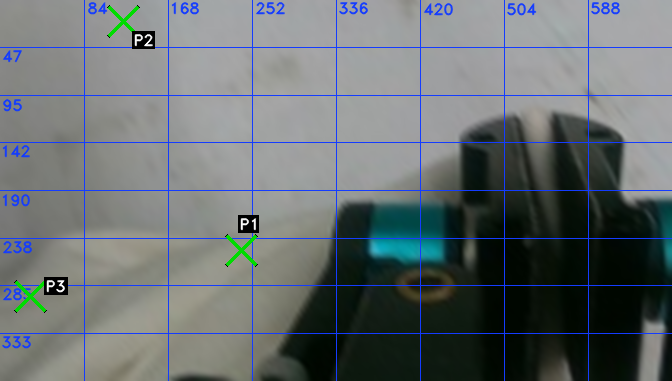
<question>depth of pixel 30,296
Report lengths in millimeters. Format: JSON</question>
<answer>{"answer_mm": 191}</answer>
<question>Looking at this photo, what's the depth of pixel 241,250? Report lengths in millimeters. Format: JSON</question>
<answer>{"answer_mm": 185}</answer>
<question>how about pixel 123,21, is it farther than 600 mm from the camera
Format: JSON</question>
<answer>{"answer": false}</answer>
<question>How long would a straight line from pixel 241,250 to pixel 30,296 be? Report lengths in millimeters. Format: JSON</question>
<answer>{"answer_mm": 53}</answer>
